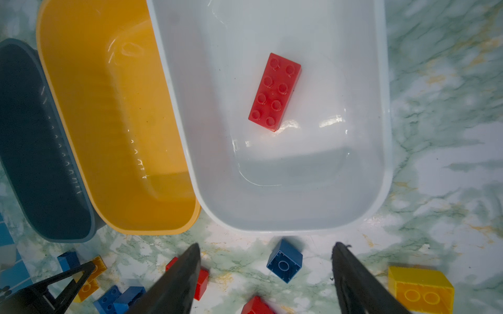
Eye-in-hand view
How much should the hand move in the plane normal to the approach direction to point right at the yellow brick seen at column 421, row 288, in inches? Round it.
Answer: right: 6; down: 4
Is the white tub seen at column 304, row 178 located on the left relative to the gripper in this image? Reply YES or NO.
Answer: NO.
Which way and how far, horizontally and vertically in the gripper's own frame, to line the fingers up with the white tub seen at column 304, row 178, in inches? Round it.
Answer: right: 2; down: 1
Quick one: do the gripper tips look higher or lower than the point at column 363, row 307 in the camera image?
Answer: Higher.
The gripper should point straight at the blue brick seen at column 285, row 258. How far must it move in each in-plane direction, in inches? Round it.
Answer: right: 1; down: 5
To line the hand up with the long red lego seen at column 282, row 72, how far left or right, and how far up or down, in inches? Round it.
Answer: right: 1; up: 3
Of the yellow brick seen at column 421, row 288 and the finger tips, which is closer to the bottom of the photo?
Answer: The yellow brick seen at column 421, row 288.
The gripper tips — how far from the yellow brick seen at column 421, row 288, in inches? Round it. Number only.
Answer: 8
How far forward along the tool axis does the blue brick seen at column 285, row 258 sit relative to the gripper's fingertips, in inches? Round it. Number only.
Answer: 3
